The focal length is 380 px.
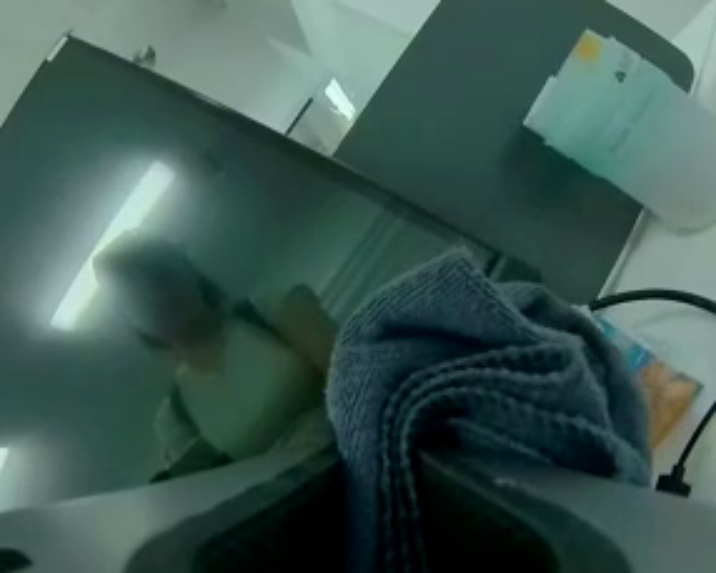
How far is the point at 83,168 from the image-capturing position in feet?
0.637

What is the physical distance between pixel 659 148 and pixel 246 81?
329.5 cm

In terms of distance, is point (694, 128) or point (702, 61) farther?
point (702, 61)

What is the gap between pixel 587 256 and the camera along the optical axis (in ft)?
0.879

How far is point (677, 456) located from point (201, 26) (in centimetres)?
398.6

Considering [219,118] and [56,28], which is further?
[56,28]

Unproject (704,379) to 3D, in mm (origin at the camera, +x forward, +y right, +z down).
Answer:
(145, 171, 49)

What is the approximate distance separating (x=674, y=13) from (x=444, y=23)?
1.203 meters

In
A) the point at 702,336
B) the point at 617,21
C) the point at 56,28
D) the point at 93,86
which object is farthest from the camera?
the point at 56,28

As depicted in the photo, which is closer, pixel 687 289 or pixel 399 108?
pixel 687 289

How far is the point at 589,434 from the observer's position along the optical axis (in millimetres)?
86

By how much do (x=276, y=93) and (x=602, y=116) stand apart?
3094mm

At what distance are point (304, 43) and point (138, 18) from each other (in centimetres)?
135.8

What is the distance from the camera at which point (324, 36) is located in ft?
7.643

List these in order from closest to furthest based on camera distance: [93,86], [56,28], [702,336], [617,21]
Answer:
1. [702,336]
2. [93,86]
3. [617,21]
4. [56,28]

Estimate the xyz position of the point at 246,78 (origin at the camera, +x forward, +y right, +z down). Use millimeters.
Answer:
(2819, -945, -1717)

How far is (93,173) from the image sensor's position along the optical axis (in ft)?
0.632

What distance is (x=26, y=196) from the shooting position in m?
0.202

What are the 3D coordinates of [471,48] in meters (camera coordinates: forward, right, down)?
(0.279, 0.097, -0.203)

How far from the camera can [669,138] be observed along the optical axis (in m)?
0.168

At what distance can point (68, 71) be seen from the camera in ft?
0.681

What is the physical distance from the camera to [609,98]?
0.170 meters

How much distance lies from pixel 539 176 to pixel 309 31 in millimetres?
2762
